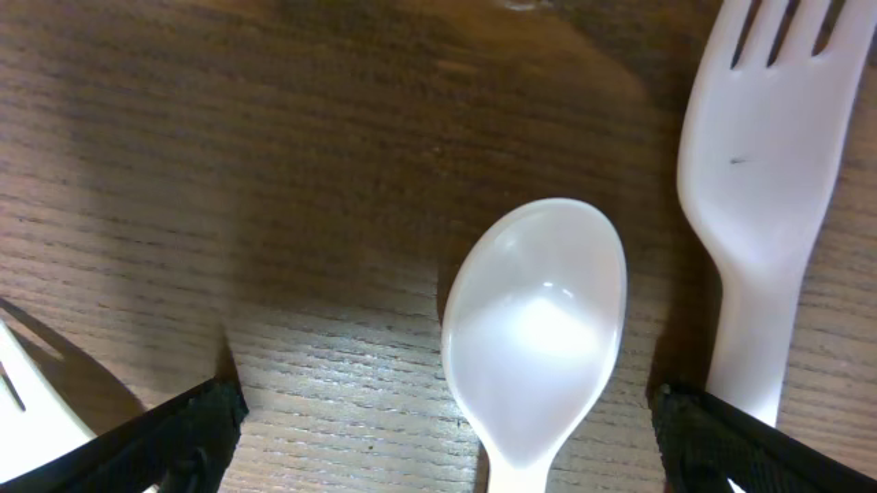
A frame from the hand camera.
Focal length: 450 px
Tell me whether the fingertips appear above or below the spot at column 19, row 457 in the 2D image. above
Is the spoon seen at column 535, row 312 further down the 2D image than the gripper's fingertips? no
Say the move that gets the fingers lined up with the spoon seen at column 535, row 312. right: 1.7 cm, up: 2.7 cm
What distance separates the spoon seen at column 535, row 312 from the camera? 7.9 cm
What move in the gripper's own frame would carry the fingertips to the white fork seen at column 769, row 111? right: 5.2 cm, up: 6.1 cm, forward: 0.1 cm
